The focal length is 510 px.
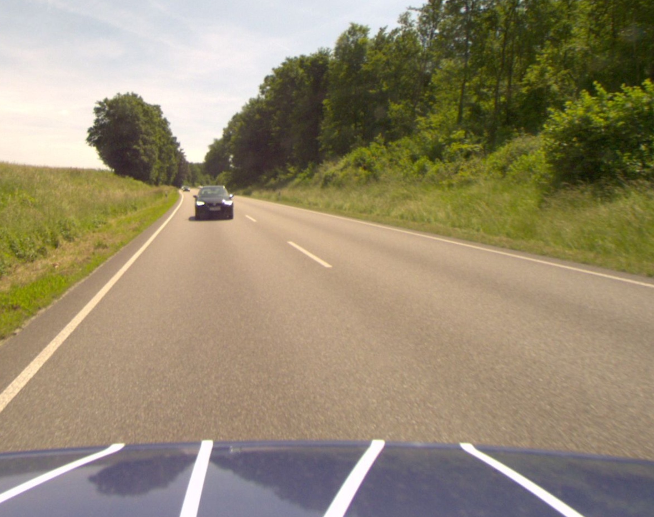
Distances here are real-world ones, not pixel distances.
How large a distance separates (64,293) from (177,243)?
692 cm

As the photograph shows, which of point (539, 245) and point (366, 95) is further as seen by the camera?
point (366, 95)

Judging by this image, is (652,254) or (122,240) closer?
(652,254)

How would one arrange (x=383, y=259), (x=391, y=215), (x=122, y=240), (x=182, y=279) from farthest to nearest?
(x=391, y=215), (x=122, y=240), (x=383, y=259), (x=182, y=279)

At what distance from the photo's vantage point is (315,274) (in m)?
9.58

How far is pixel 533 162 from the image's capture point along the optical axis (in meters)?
21.5

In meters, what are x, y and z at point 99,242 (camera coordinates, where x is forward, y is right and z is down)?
(14.23, -6.90, -0.38)

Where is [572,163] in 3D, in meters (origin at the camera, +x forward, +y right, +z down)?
(18.06, 7.43, -3.14)

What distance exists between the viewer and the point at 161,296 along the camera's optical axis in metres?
7.50

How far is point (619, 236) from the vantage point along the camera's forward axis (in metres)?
12.9

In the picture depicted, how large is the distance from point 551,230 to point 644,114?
5.90 metres

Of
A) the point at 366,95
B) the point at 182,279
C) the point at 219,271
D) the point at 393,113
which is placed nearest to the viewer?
the point at 182,279

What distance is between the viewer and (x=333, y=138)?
225 ft

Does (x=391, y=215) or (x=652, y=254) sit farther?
(x=391, y=215)

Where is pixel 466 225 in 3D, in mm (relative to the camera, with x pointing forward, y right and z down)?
(17914, 4218, -1166)

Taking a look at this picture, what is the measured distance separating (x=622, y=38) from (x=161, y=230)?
25267 mm

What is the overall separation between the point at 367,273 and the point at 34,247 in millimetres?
7601

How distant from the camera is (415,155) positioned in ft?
107

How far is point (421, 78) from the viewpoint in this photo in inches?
2191

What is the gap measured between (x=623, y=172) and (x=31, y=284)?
1600 centimetres

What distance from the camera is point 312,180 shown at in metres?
54.7

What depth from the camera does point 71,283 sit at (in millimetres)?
8151

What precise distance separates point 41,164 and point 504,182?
3122 cm
